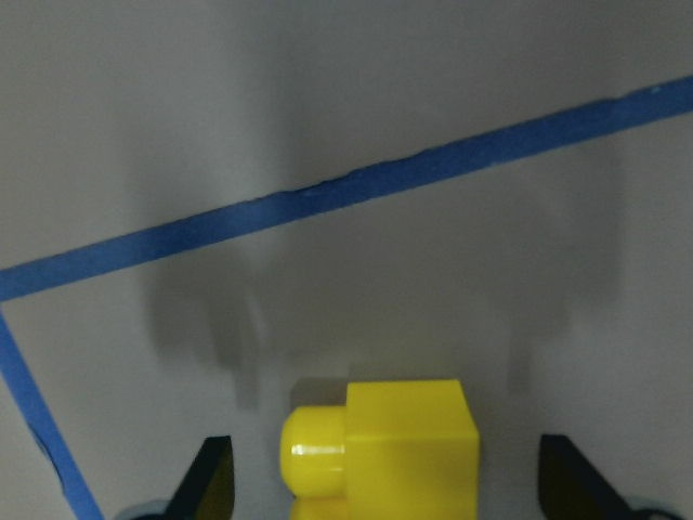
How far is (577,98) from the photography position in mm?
144

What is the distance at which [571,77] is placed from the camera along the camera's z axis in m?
0.142

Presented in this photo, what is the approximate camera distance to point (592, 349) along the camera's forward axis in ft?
0.539

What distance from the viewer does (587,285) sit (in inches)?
6.24

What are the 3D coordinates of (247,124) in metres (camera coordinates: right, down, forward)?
(-0.030, -0.040, 0.147)

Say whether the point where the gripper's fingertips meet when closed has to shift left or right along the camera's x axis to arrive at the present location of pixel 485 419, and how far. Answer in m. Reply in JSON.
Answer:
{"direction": "right", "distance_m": 0.034}

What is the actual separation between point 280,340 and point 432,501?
66 mm

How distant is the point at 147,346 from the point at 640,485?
7.03 inches

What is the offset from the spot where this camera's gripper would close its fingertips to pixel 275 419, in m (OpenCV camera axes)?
(-0.038, -0.003, 0.013)

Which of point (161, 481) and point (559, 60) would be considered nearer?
point (559, 60)

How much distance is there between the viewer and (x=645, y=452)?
0.174m

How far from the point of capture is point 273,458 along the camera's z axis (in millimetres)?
177

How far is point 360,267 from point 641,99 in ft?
0.311

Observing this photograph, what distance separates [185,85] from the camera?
144 millimetres

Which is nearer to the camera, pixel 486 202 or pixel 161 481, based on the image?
pixel 486 202

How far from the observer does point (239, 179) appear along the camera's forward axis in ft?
0.496

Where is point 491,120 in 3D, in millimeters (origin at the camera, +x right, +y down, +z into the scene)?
(41, -41, 145)

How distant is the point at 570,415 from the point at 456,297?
0.059 m

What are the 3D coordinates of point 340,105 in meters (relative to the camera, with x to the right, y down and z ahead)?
(-0.003, -0.045, 0.145)

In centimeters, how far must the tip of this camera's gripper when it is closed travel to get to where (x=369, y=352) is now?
2.9

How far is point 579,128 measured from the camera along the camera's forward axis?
146 millimetres

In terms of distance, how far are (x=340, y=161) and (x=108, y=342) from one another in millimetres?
97

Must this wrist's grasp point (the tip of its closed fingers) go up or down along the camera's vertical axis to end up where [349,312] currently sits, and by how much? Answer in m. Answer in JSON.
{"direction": "up", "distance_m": 0.041}

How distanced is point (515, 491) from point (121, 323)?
14.8cm
